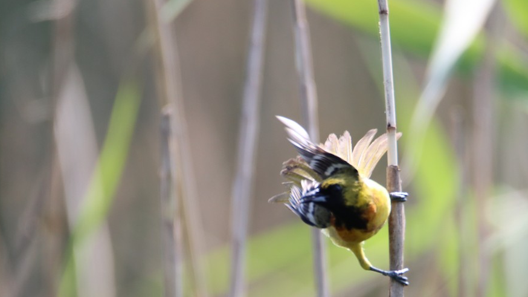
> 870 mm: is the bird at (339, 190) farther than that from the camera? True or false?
false
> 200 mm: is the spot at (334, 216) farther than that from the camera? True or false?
true
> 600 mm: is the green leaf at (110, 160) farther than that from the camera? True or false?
true
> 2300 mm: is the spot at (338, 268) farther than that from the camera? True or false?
false
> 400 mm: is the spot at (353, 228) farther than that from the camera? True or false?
true
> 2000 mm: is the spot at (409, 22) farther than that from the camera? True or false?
false
